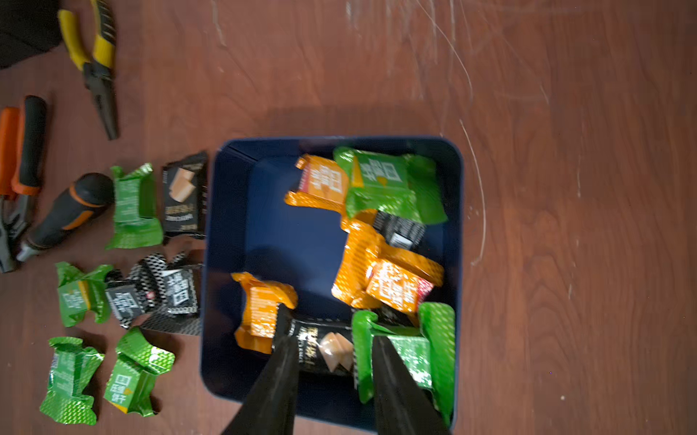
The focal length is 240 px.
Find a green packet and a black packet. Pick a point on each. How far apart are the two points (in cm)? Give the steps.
Green packet: pixel (143, 361), depth ~ 24.4 cm
Black packet: pixel (185, 174), depth ~ 24.9 cm
Gap across the image ~ 17.9 cm
Depth gap = 24.9 - 24.4 = 0.5 cm
Distance = sqrt(gap across the image**2 + depth gap**2) = sqrt(17.9**2 + 0.5**2) = 17.9 cm
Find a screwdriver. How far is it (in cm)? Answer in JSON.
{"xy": [83, 201], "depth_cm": 25.0}
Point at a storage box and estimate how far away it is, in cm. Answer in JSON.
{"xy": [281, 242], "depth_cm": 23.6}
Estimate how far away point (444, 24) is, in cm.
22.3
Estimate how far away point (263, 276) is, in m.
0.238
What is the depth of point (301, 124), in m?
0.241
